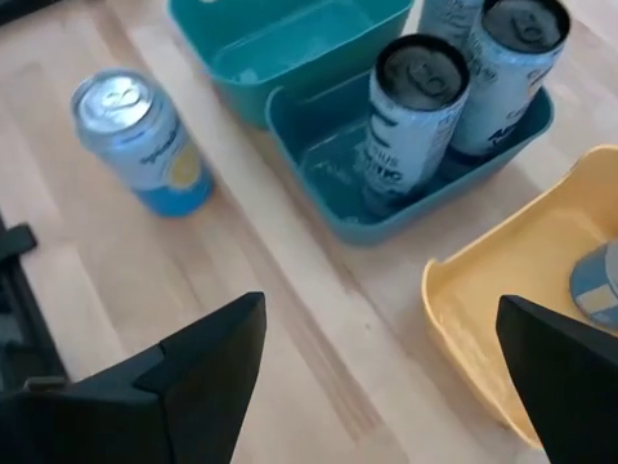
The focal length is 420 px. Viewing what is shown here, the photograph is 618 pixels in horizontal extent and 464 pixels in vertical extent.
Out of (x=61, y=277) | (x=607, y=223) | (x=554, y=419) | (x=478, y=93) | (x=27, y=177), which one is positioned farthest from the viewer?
(x=27, y=177)

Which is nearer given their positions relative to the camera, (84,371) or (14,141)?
(84,371)

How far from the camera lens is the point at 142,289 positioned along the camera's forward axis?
1.196 feet

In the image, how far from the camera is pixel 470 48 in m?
0.25

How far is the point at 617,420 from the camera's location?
62 mm

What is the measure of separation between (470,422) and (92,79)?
0.36 metres

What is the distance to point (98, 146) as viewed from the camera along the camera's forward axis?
28.2cm

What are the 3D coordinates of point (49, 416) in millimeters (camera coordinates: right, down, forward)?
(-24, 17, 40)

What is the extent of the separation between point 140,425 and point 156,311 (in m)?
0.32

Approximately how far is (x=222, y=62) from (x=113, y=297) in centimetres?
25.7

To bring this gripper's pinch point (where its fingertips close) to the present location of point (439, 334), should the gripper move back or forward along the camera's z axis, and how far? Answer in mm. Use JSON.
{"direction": "forward", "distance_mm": 160}

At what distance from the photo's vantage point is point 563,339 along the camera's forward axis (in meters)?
0.08

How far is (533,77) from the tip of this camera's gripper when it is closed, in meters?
0.22

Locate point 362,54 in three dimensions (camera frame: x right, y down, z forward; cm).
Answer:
(4.8, -15.7, 36.7)

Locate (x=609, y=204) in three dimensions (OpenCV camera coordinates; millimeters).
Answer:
(249, -23, 324)

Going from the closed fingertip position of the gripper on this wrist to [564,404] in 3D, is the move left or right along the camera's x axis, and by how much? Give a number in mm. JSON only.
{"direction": "right", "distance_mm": 29}

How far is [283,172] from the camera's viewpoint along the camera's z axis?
397 mm

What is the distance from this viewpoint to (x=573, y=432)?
0.07 m

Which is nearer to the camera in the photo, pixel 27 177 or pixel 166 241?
pixel 166 241

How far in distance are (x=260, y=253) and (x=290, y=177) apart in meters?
0.08

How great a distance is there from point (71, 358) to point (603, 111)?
1.760 ft

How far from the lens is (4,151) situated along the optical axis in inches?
16.92

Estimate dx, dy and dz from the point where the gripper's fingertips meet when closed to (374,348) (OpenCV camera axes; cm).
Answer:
(3.3, 7.4, 22.2)

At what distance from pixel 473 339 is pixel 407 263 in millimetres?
81

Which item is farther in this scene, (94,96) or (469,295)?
(469,295)

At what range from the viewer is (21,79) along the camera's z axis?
0.46 metres

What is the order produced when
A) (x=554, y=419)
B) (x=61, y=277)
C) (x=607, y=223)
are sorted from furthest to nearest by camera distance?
(x=61, y=277) > (x=607, y=223) > (x=554, y=419)
